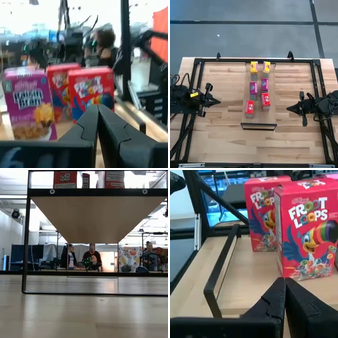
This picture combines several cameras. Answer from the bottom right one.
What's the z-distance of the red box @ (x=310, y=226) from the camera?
18.8 cm
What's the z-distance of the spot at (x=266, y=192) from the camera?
25.5 cm
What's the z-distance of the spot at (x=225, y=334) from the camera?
3.7 cm
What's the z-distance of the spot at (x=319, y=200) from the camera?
17.5 cm
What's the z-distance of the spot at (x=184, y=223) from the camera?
357.7 cm
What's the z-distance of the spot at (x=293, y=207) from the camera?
17.7 cm
